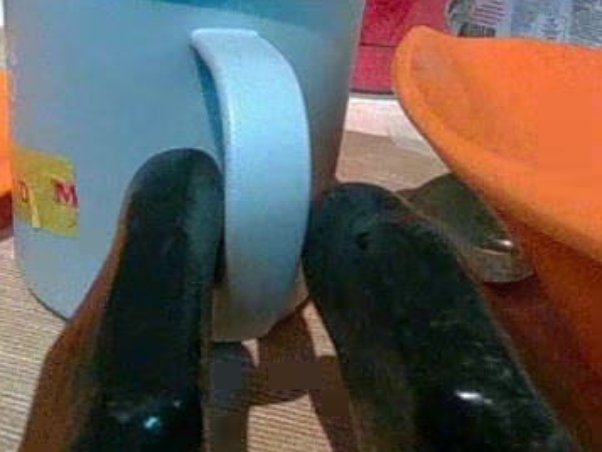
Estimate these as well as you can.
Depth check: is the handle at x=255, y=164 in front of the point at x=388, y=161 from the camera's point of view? Yes
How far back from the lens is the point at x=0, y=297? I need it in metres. 0.15 metres
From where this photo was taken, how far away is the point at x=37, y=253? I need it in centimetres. 14 centimetres
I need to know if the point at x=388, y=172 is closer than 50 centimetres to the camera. Yes
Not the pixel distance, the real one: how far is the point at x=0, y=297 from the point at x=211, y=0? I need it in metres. 0.08 metres
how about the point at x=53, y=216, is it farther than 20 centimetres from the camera No
